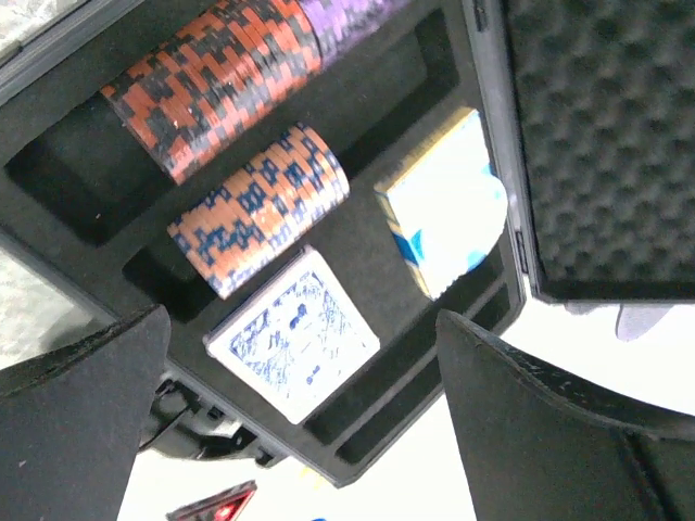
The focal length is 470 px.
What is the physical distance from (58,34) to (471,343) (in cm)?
14.6

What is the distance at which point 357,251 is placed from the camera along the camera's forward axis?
0.781 feet

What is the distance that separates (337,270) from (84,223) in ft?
0.38

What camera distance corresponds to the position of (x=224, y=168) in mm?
176

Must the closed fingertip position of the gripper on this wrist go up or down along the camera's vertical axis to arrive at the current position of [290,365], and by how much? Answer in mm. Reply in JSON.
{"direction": "down", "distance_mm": 35}

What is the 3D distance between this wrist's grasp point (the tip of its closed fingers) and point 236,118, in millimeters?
70

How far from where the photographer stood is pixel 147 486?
300 millimetres

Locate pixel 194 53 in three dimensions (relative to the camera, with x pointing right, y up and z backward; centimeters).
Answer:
(-4.7, 6.4, -14.2)

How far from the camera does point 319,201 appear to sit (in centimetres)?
18.7

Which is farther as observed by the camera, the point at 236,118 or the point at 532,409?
the point at 236,118

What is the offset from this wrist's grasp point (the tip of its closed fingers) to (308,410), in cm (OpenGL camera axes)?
(-0.7, -6.7, -11.6)

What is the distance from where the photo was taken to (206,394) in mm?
219

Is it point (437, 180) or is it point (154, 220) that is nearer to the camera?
point (154, 220)

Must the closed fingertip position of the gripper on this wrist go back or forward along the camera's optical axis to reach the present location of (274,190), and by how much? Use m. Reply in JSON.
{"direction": "forward", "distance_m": 0.029}

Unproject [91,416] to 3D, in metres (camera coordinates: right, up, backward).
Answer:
(-0.056, -0.034, -0.098)

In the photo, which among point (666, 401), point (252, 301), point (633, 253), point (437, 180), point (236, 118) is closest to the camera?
point (236, 118)

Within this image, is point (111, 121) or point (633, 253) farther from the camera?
point (633, 253)

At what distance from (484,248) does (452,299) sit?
76mm

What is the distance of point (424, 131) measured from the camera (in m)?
0.23

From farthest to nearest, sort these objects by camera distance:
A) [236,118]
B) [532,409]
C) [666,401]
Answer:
[666,401]
[236,118]
[532,409]

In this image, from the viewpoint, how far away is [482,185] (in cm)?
25.3

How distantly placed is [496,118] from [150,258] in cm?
18.8

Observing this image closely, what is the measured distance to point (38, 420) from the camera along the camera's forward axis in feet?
0.26

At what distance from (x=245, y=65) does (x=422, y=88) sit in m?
0.12

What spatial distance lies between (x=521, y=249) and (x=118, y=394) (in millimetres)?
292

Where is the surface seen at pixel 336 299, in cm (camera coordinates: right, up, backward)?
(-0.6, -1.9, -23.6)

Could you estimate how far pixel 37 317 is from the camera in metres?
0.21
